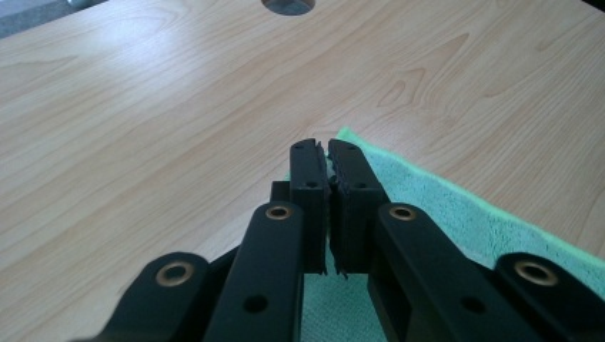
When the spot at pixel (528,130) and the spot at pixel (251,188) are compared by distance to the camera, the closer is the spot at pixel (251,188).
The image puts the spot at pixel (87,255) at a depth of 6 inches.
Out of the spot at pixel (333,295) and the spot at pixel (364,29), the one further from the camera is the spot at pixel (364,29).
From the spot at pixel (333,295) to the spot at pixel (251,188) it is 3 inches.
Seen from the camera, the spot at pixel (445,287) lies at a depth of 2 inches.
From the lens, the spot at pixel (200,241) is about 7 inches away.
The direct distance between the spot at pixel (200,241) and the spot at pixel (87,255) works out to 2 inches.
